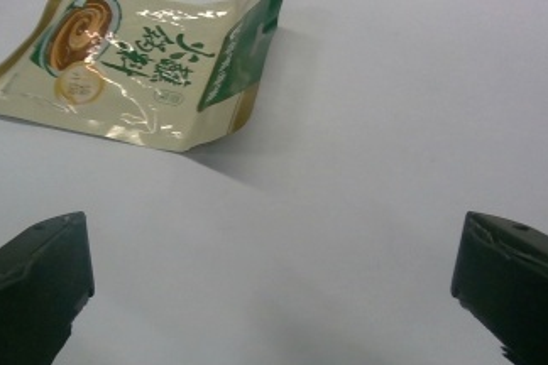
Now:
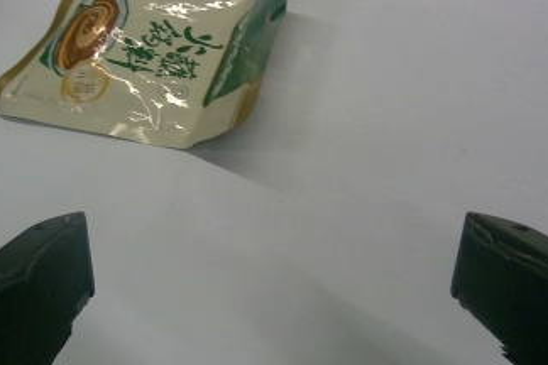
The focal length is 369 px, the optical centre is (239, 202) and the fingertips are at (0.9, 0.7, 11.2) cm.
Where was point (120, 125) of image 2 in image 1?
[117, 128]
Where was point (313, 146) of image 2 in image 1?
[302, 152]
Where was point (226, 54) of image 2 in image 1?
[218, 62]
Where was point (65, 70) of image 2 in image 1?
[58, 70]
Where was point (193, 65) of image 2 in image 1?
[187, 71]
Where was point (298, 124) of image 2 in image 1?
[287, 131]
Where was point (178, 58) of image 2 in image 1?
[172, 64]
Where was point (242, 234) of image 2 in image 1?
[239, 234]
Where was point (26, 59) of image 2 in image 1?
[14, 57]
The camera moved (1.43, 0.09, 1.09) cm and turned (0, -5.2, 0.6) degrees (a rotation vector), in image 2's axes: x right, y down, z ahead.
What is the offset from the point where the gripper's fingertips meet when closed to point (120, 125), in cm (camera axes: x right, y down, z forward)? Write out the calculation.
Match in image 1: (117, 128)
Lens distortion: small
Without the rotation = (117, 128) rotated by (0, 5.2, -0.6) degrees = (152, 131)
Disparity in x = 152 − 120 = 32 px
Pixels from centre = 152 − 239 = -87 px
Depth = (focal length × move right − pixels from centre × move ahead) ÷ disparity = (369 × 1.43 − (-87) × 1.09) ÷ 32 = (527.67 − (-94.83)) ÷ 32 = 622.5 ÷ 32 = 19.5 cm
Right of the camera = (x − centre x) × depth ÷ focal length = (120 − 239) × 19.5 ÷ 369 = -6.3 cm
Down from the camera = (y − centre y) × depth ÷ focal length = (125 − 202) × 19.5 ÷ 369 = -4.1 cm
Offset = (right, down, depth) − fingertips = (-6.3, -4.1, 19.5) − (0.9, 0.7, 11.2) = (-7.2, -4.8, 8.3) cm
Between the fingers? no
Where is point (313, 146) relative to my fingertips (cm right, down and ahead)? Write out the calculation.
Match in image 1: (302, 152)
Lens distortion: small
Without the rotation = (302, 152) rotated by (0, 5.2, -0.6) degrees = (337, 150)
Disparity in x = 337 − 313 = 24 px
Pixels from centre = 337 − 239 = 98 px
Depth = (focal length × move right − pixels from centre × move ahead) ÷ disparity = (369 × 1.43 − 98 × 1.09) ÷ 24 = (527.67 − 106.82) ÷ 24 = 420.85 ÷ 24 = 17.5 cm
Right of the camera = (x − centre x) × depth ÷ focal length = (313 − 239) × 17.5 ÷ 369 = 3.5 cm
Down from the camera = (y − centre y) × depth ÷ focal length = (146 − 202) × 17.5 ÷ 369 = -2.7 cm
Offset = (right, down, depth) − fingertips = (3.5, -2.7, 17.5) − (0.9, 0.7, 11.2) = (2.6, -3.4, 6.3) cm
Between the fingers? no
